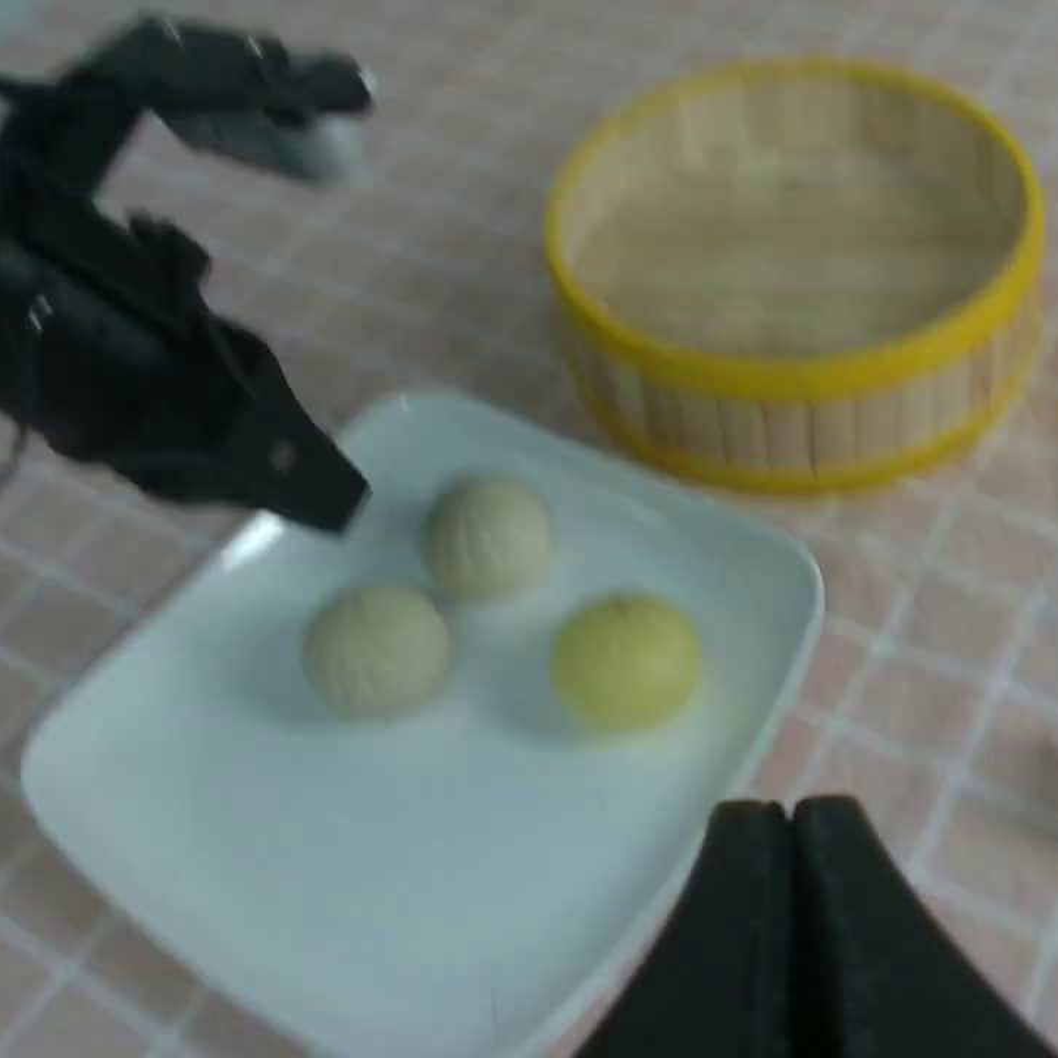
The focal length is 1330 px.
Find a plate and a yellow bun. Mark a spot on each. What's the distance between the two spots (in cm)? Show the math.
Plate: at (404, 876), depth ≈ 46.4 cm
Yellow bun: at (626, 651), depth ≈ 46.6 cm
Offset in the image plane ≈ 10.9 cm
Depth offset = 46.6 − 46.4 = 0.2 cm
Total distance = √(offset in the image plane² + depth offset²) = √(10.9² + 0.2²) = 10.9 cm
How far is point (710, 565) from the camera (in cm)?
53.9
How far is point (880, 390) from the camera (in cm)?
53.3
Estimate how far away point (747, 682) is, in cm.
50.2
